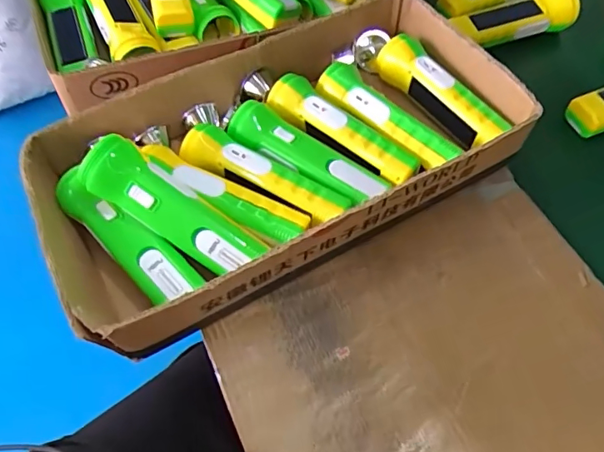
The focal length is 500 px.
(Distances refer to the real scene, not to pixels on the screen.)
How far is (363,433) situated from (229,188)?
22.6 centimetres

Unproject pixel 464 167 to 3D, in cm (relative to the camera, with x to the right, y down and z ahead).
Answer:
(14.3, -5.1, 43.8)

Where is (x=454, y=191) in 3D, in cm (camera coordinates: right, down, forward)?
(14.9, -3.4, 48.6)

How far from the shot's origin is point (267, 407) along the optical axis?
384 millimetres

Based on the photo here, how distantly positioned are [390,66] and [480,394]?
0.34 m

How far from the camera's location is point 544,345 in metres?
0.41

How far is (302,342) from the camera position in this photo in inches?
16.26

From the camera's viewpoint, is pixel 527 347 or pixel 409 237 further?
pixel 409 237

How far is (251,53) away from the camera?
0.49m

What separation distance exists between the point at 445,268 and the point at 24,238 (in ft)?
5.14

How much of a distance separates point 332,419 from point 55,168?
32.9cm

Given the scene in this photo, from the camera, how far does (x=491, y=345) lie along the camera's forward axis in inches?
16.33

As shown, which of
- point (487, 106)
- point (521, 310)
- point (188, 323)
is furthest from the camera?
point (487, 106)

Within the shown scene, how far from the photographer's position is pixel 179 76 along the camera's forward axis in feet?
1.54

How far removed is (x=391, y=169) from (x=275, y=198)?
0.11m

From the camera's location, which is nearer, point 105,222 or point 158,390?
point 105,222

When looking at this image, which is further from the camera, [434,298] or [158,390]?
[158,390]

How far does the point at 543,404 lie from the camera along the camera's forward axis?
388 millimetres

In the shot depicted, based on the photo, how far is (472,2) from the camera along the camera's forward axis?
0.62 meters

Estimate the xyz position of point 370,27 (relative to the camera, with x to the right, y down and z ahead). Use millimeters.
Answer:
(75, -219, 547)

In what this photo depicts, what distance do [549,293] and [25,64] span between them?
4.639 feet

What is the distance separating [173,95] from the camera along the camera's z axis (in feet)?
1.58

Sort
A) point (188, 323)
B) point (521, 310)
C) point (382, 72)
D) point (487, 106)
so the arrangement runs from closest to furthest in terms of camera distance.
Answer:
1. point (188, 323)
2. point (521, 310)
3. point (487, 106)
4. point (382, 72)
